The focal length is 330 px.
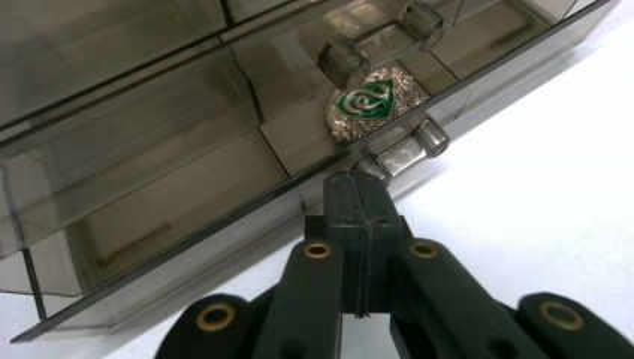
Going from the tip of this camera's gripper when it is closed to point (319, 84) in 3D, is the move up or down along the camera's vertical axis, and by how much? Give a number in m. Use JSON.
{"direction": "up", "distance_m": 0.034}

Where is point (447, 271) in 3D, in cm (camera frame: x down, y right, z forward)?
(1.8, 2.5, 6.3)

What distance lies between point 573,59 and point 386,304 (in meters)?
0.153

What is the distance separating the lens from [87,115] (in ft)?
0.201

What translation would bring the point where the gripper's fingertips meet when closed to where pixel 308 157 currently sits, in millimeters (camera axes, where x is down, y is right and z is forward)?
(-16, -13, 15)

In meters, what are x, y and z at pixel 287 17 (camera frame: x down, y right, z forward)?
(-0.034, -0.006, 0.068)

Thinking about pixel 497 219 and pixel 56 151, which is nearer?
pixel 56 151

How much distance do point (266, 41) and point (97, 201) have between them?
0.057m

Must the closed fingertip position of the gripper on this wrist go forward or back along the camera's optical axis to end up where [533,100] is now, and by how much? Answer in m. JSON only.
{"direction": "forward", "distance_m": 0.027}

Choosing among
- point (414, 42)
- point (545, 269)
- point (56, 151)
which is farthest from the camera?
point (545, 269)

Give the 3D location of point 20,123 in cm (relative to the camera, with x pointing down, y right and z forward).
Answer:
(-1.0, -5.1, 5.6)

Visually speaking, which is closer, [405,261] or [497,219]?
[405,261]

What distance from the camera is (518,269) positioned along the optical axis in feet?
0.369

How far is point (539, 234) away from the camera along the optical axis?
0.384ft

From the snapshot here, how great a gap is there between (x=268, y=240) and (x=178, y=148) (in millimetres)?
50

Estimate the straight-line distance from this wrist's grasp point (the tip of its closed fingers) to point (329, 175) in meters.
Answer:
0.018

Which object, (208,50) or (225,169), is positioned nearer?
(208,50)

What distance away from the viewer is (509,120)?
0.137 meters

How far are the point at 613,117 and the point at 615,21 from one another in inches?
2.34

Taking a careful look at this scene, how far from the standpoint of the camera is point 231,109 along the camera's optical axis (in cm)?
8.1

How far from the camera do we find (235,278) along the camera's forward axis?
113mm

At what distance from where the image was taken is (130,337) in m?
0.106

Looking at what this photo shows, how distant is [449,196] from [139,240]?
0.116 meters

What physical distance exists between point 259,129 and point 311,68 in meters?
0.055

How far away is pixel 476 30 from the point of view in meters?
0.153

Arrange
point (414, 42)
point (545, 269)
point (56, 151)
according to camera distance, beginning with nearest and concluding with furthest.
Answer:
point (56, 151) → point (414, 42) → point (545, 269)

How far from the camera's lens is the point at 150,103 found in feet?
0.219
